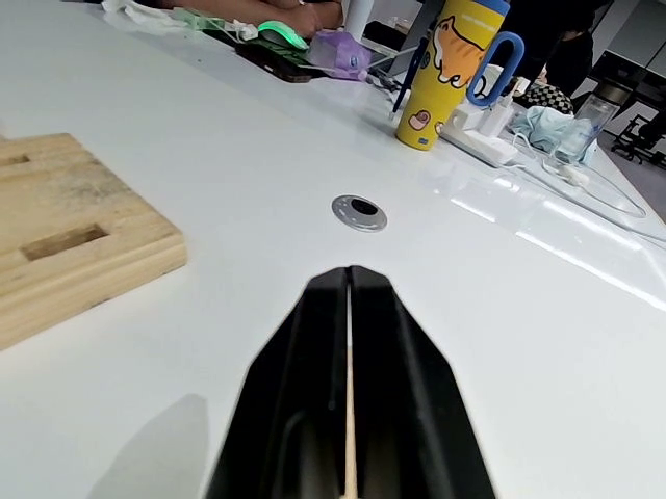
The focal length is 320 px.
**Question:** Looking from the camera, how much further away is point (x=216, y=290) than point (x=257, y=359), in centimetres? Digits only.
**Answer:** 12

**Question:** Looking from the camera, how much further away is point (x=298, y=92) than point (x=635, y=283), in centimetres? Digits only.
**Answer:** 15

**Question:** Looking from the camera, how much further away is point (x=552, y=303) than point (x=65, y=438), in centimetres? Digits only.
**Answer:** 18

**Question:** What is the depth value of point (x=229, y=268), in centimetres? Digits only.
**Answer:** 21

